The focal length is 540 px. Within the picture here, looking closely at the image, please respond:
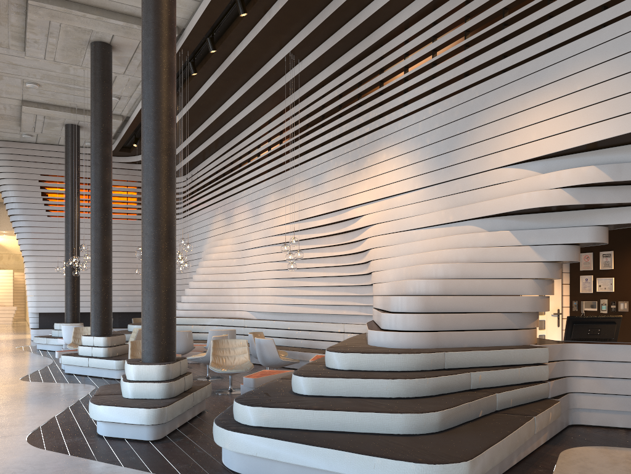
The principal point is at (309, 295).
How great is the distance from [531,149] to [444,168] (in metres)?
1.32

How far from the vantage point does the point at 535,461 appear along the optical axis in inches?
186

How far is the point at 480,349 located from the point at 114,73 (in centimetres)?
962

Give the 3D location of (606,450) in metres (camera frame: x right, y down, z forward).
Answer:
(2.77, 1.43, 5.05)

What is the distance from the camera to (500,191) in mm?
6111

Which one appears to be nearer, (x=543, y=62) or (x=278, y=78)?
(x=543, y=62)

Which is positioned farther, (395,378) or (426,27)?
(426,27)

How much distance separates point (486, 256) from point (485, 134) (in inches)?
57.4

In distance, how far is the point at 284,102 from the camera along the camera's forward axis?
10997 millimetres

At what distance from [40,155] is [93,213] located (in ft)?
28.9

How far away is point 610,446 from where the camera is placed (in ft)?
17.1

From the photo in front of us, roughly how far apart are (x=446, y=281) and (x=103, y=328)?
6563 millimetres

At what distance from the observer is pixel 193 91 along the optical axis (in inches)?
472

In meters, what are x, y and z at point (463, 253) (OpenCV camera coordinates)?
(1.75, -0.48, 6.17)

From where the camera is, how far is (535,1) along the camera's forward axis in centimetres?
571

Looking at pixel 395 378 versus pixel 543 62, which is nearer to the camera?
pixel 395 378

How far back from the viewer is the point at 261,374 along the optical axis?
738 centimetres

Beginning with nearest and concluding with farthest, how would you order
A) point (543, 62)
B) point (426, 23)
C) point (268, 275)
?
1. point (543, 62)
2. point (426, 23)
3. point (268, 275)

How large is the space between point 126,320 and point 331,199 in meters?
11.4

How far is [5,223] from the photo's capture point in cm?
2743

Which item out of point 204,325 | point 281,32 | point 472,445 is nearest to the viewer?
point 472,445

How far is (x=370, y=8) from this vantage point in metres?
7.69

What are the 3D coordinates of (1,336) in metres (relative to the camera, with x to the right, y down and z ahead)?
(-10.99, 1.43, 19.40)
